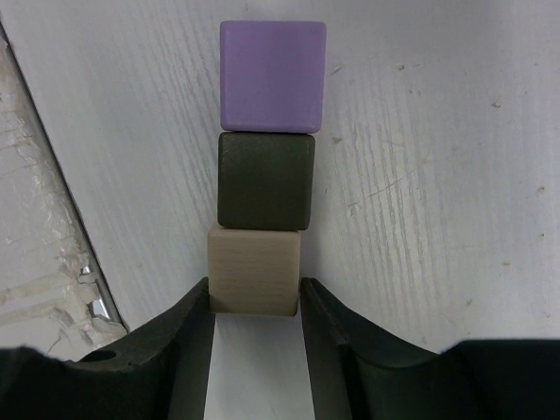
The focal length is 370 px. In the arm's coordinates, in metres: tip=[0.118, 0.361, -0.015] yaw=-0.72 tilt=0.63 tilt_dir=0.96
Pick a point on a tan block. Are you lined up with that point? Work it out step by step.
Tan block: at (253, 269)
Where the gripper would land if lowered vertically: (261, 277)
Offset right in the picture ≈ 0.000 m
Offset up in the picture ≈ 0.013 m
Picture right, in the arm's axes = (cos(yaw), sin(yaw)) = (cos(-0.72), sin(-0.72)) = (0.752, -0.659)
Picture up, in the arm's axes = (-sin(yaw), cos(yaw)) = (0.659, 0.752)
Move = offset right * picture right + offset up * picture up = 0.000 * (0.752, -0.659) + 0.013 * (0.659, 0.752) = (0.009, 0.010) m
Target = tip + move = (0.118, 0.361) + (0.009, 0.010) = (0.127, 0.371) m
Length of the move = sqrt(0.009^2 + 0.010^2) = 0.013 m
Lined up (within 0.02 m)? 0.013 < 0.02, so yes
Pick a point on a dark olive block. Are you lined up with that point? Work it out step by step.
Dark olive block: at (266, 180)
Where the gripper would land if lowered vertically: (261, 277)
Offset right in the picture ≈ 0.004 m
Offset up in the picture ≈ 0.042 m
Picture right, in the arm's axes = (cos(yaw), sin(yaw)) = (cos(-0.72), sin(-0.72)) = (0.752, -0.659)
Picture up, in the arm's axes = (-sin(yaw), cos(yaw)) = (0.659, 0.752)
Move = offset right * picture right + offset up * picture up = 0.004 * (0.752, -0.659) + 0.042 * (0.659, 0.752) = (0.031, 0.029) m
Target = tip + move = (0.118, 0.361) + (0.031, 0.029) = (0.149, 0.390) m
Length of the move = sqrt(0.031^2 + 0.029^2) = 0.042 m
Lined up (within 0.02 m)? 0.042 >= 0.02, so no
